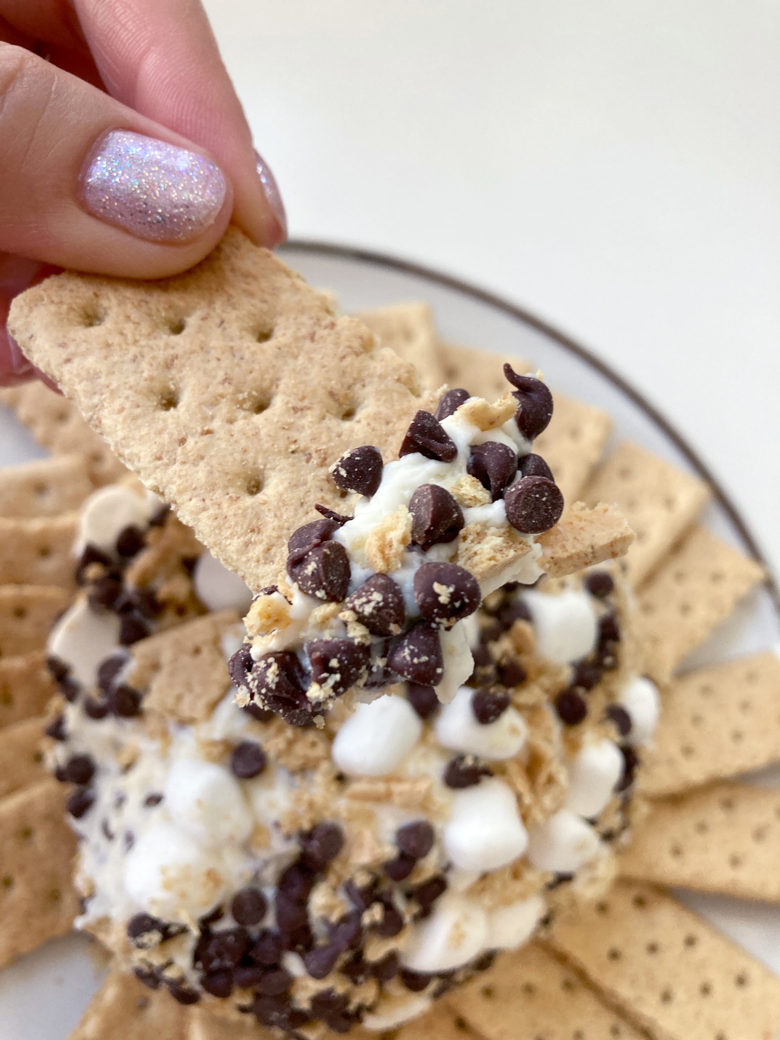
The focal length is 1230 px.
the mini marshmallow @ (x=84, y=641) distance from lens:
7.5 in
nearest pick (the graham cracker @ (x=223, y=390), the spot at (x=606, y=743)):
The graham cracker @ (x=223, y=390)
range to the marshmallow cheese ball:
6.5 in
